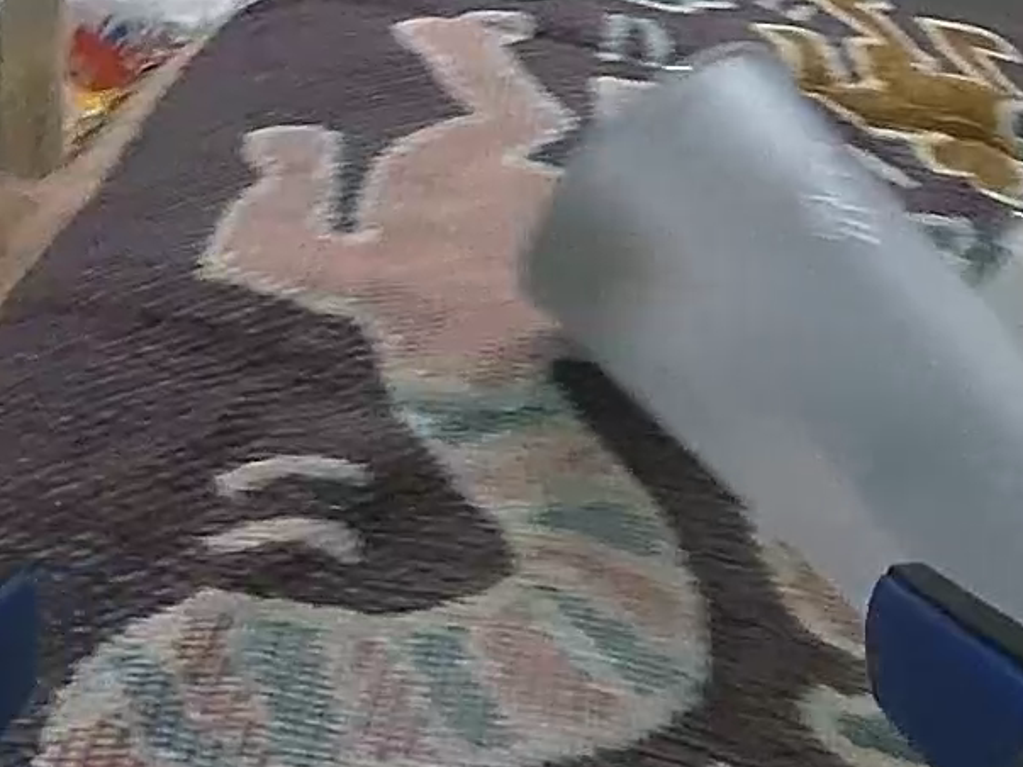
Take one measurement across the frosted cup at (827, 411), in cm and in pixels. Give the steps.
Real size ≈ 6.6 cm
Edges: (732, 493), (971, 289)
Size in the image = √((971 - 732)² + (493 - 289)²) = 314 px
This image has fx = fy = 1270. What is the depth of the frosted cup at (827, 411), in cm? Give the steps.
Depth = focal length · real size / size in the image = 1270 · 6.6 / 314 = 26.7 cm
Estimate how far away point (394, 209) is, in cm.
34.9
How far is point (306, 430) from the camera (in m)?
0.28
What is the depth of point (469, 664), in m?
0.23
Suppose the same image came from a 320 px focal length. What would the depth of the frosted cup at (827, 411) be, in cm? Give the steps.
Depth = focal length · real size / size in the image = 320 · 6.6 / 314 = 6.7 cm
